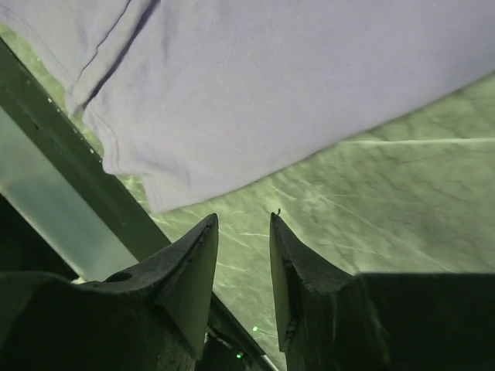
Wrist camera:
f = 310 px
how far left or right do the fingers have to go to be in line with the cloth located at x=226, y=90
left: 1.1 cm
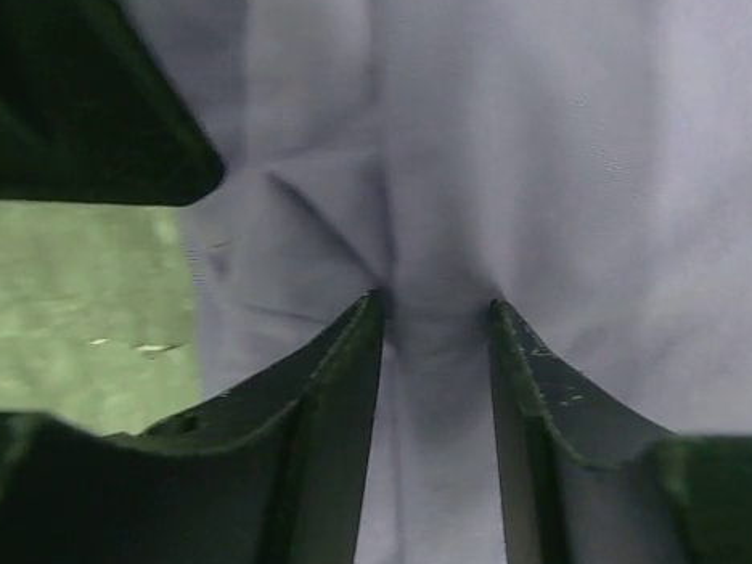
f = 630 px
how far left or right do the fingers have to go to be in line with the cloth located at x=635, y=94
right: 4.6 cm
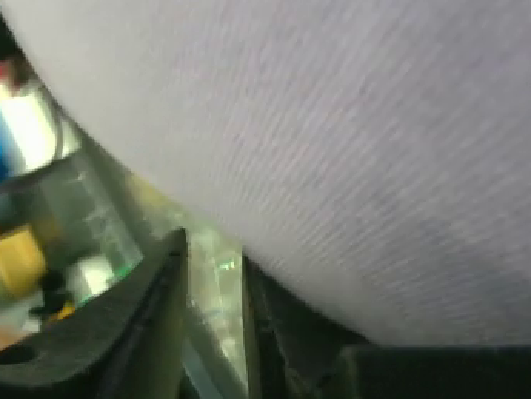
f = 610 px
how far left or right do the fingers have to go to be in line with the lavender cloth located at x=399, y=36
right: 2.2 cm
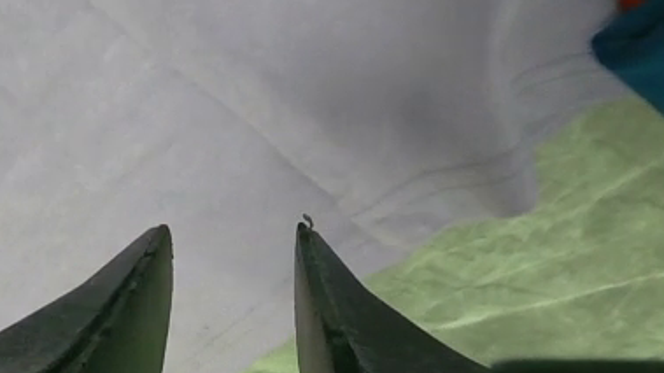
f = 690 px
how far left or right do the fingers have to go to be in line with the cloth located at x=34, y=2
left: 5.5 cm
